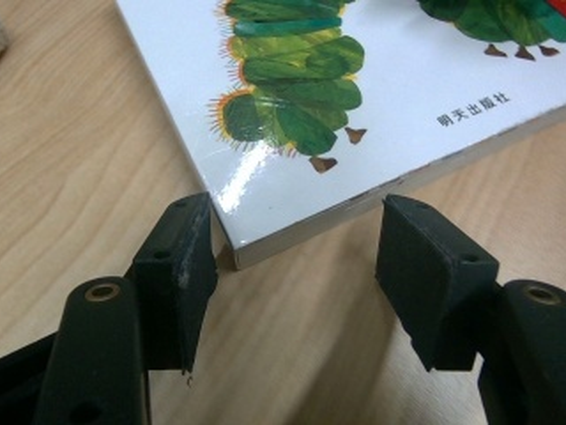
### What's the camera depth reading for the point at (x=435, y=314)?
It's roughly 74mm from the lens.

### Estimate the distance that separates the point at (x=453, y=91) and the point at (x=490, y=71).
That's roughly 17mm.

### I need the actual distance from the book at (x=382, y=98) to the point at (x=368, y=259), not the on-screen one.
They're about 45mm apart.

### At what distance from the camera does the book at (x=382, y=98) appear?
Close to 108mm.

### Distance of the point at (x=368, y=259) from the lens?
Estimated at 110mm.

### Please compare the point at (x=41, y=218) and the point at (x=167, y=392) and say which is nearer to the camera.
I'd say the point at (x=167, y=392).

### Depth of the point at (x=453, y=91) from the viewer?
111mm or so.

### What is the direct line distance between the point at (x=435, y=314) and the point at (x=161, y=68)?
Straight line: 96mm.

